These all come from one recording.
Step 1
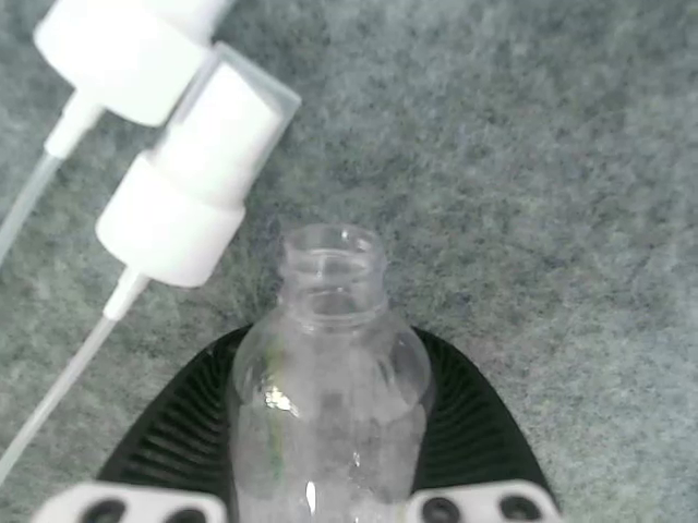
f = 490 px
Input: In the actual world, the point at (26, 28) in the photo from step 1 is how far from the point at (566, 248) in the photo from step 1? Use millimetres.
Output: 123 mm
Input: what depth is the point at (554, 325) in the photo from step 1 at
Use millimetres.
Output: 123 mm
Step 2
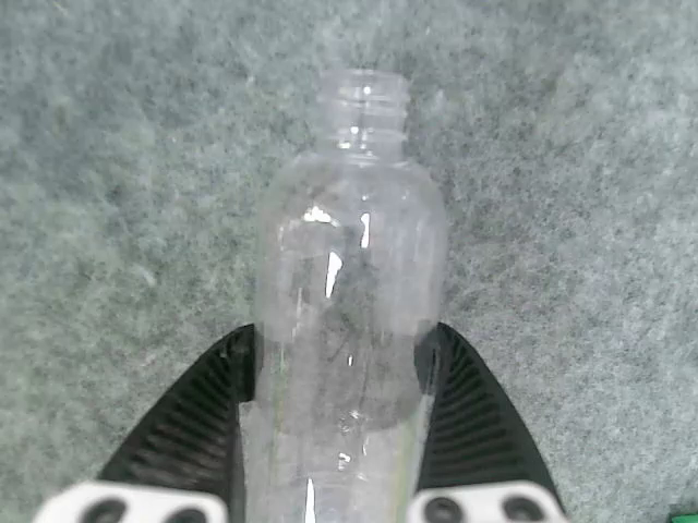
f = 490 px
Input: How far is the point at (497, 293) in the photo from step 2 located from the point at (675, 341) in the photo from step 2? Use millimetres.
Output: 69 mm
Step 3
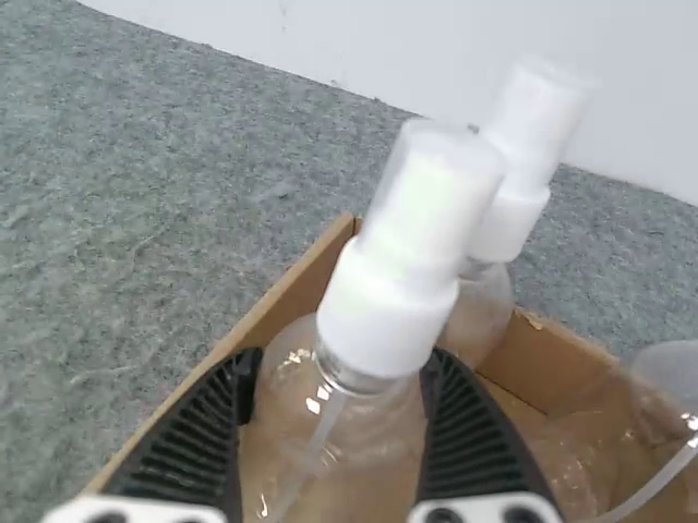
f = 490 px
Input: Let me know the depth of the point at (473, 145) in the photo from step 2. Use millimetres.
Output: 142 mm
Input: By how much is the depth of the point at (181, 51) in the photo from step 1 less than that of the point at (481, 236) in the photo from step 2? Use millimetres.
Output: 63 mm
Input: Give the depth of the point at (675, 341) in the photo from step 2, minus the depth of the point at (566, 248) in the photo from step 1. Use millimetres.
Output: 54 mm
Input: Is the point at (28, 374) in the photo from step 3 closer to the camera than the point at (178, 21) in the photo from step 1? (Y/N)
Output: N
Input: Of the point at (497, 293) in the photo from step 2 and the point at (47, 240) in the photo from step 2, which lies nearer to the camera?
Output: the point at (47, 240) in the photo from step 2
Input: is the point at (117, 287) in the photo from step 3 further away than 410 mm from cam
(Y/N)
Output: N
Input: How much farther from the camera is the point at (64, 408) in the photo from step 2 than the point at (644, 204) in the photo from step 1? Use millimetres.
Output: 27 mm
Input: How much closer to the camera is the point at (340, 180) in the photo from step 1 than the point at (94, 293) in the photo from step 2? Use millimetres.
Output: 25 mm
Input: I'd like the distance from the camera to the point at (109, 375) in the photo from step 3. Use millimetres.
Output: 244 mm
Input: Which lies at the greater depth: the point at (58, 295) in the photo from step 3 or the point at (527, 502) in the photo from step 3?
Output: the point at (58, 295) in the photo from step 3
